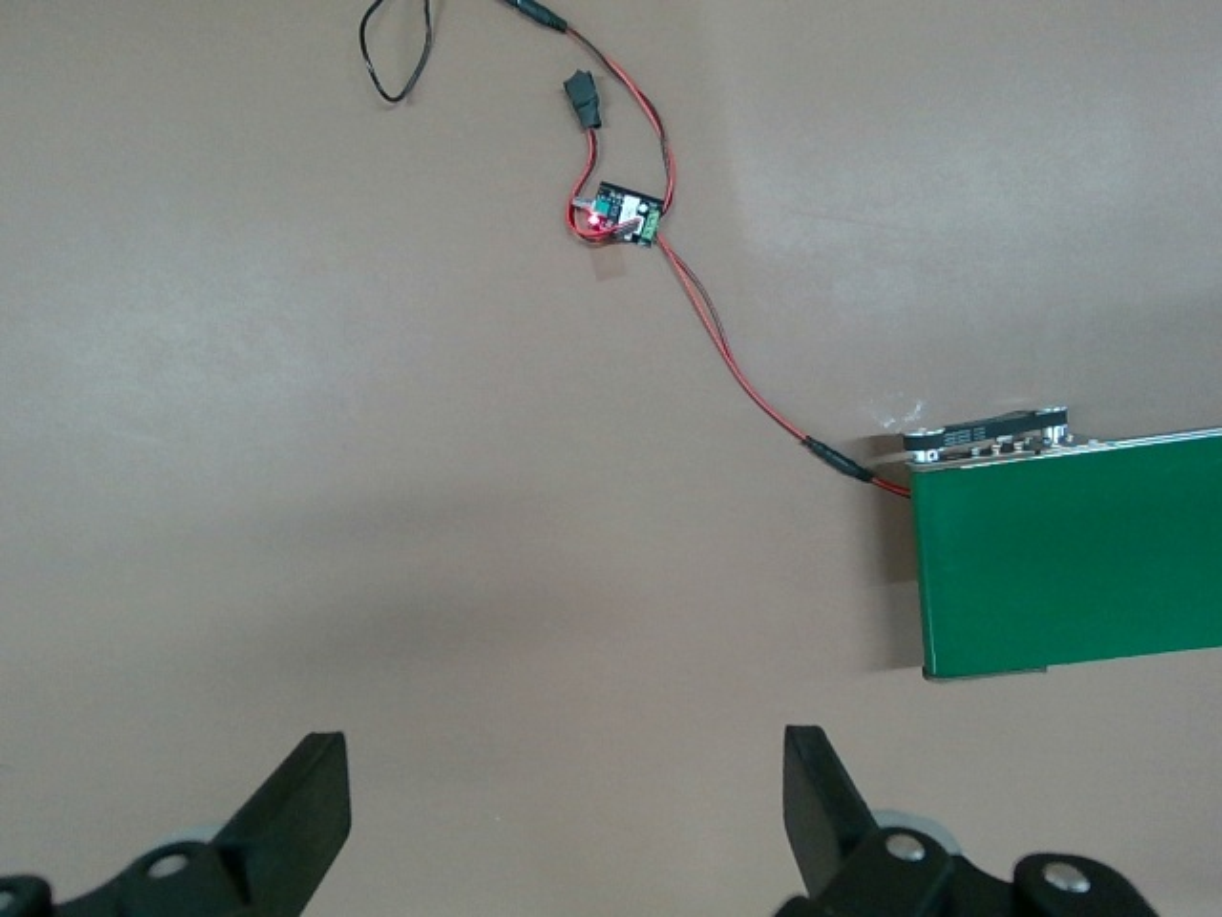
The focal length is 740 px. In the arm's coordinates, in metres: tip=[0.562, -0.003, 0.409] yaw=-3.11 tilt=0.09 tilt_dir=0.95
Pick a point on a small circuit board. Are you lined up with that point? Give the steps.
Small circuit board: at (625, 209)
Where the gripper would land: (634, 460)
Error right in the picture ≈ -0.003 m
Error up in the picture ≈ 0.185 m
Picture right, in the arm's axes = (cos(yaw), sin(yaw)) = (cos(-3.11), sin(-3.11)) = (-1.000, -0.032)
Picture up, in the arm's axes = (-sin(yaw), cos(yaw)) = (0.032, -1.000)
Move = error right × picture right + error up × picture up = -0.003 × (-1.000, -0.032) + 0.185 × (0.032, -1.000) = (0.009, -0.185) m
New position = tip + move = (0.562, -0.003) + (0.009, -0.185) = (0.571, -0.188) m
Distance to move = √(0.009² + (-0.185)²) = 0.185 m
Lined up (within 0.02 m)? 0.185 ≥ 0.02, so no
